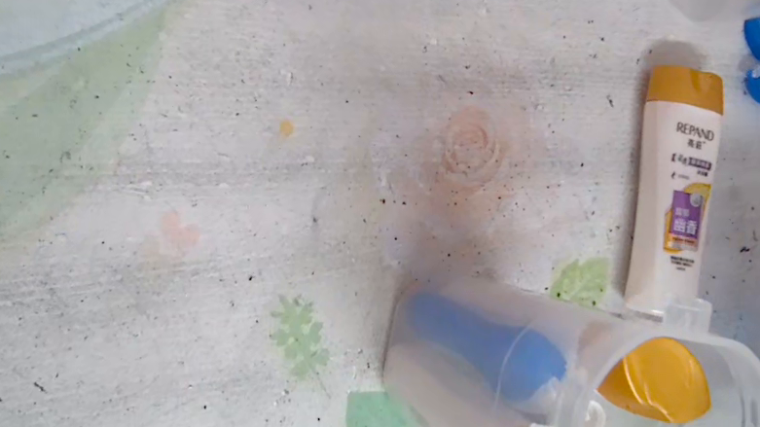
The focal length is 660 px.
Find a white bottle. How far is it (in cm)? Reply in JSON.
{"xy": [686, 93], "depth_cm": 33.4}
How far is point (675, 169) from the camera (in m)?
0.328
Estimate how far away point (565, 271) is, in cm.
33.2
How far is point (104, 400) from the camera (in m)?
0.252
